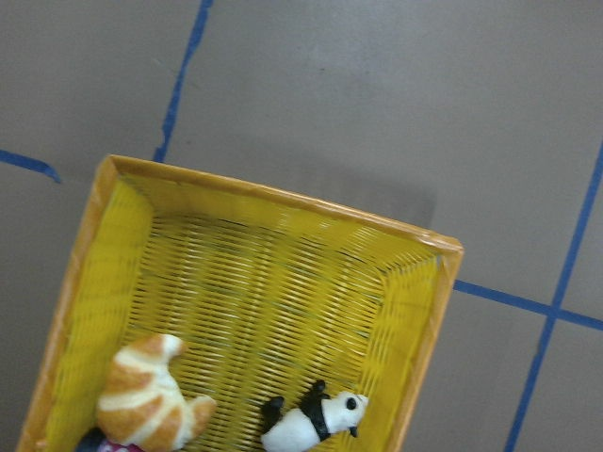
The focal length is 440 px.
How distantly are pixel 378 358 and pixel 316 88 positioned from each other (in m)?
0.250

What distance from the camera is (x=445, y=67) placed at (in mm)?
407

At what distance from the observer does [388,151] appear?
1.332 feet

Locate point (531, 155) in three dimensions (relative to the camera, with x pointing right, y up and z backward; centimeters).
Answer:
(22.0, 6.6, -41.8)

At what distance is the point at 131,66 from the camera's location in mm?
384

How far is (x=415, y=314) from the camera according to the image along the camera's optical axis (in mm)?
360

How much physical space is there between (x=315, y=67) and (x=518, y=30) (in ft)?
0.650

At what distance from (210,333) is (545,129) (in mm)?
369

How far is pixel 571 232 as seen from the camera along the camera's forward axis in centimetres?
42.5

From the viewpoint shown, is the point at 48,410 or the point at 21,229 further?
the point at 21,229

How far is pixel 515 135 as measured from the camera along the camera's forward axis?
16.37 inches

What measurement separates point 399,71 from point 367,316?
9.02 inches

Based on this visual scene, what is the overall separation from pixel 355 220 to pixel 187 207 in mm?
143

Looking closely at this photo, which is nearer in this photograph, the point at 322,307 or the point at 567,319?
the point at 322,307

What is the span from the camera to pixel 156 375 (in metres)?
0.352

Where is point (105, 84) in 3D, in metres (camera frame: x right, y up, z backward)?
(-0.173, 0.123, -0.382)

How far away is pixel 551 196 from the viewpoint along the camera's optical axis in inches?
16.60

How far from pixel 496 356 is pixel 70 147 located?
440mm

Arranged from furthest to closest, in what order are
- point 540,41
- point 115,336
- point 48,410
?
1. point 540,41
2. point 115,336
3. point 48,410

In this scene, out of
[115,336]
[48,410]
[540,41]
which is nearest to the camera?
[48,410]

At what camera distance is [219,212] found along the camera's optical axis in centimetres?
37.1

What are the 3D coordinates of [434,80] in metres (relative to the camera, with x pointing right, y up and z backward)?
(0.123, 0.135, -0.407)

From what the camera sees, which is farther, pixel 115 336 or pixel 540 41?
pixel 540 41
